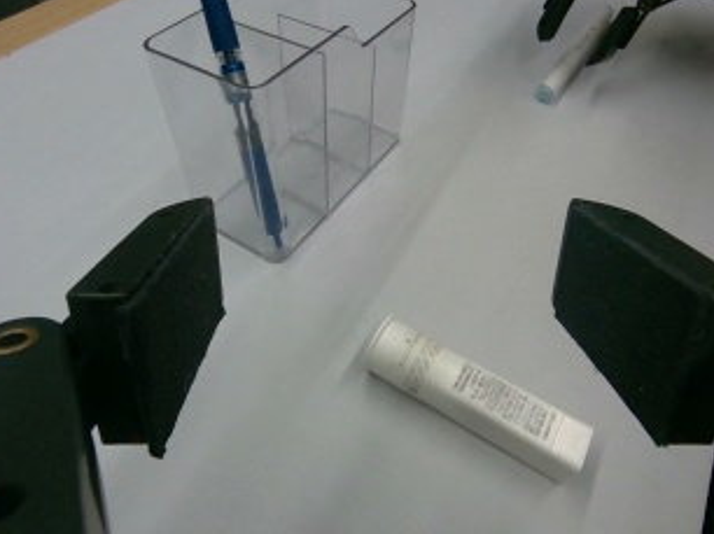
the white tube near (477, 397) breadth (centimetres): 2.3
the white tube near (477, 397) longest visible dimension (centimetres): 8.9
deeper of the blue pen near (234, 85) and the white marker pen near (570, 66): white marker pen
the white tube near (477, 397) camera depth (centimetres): 19.2
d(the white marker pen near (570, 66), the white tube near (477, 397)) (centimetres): 27.8
